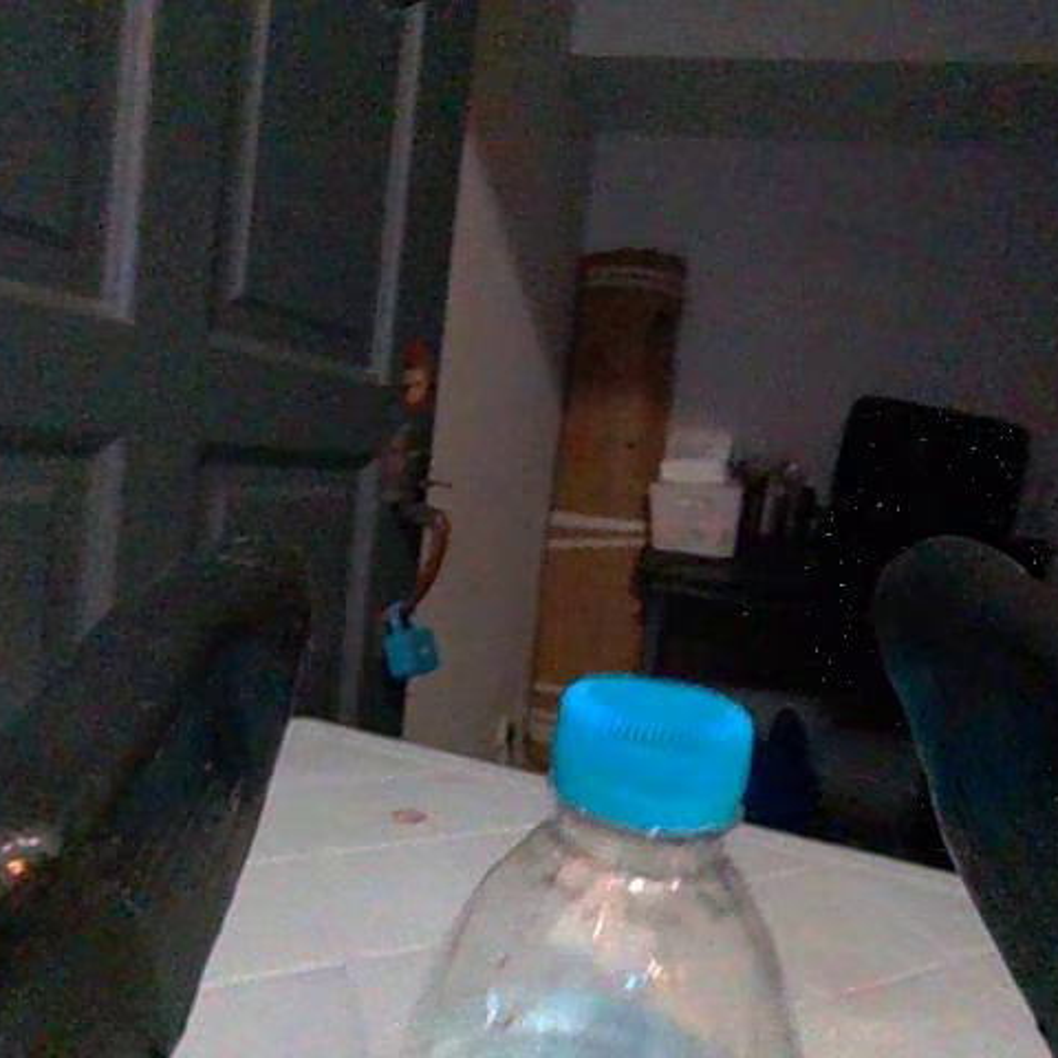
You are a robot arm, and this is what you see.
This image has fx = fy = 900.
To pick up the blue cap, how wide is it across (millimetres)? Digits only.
28
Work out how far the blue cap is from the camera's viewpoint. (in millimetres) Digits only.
121
